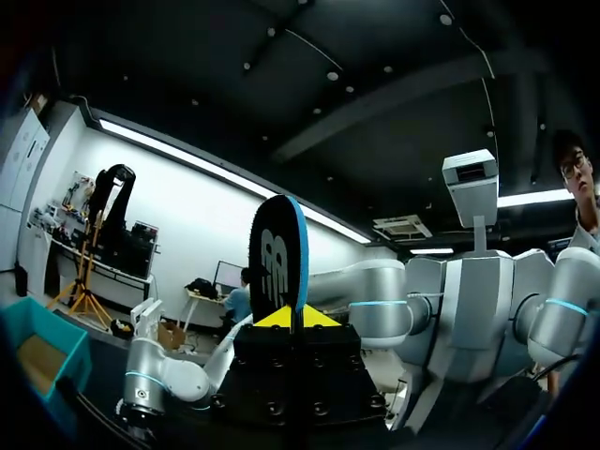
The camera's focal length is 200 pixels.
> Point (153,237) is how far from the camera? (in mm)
~2023 millimetres
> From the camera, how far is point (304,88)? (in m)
~1.903 metres
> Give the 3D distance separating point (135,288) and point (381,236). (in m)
~5.168 metres
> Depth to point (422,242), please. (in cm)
~402.8 centimetres
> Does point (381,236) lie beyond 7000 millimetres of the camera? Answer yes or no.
no
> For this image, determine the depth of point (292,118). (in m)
~2.431 metres
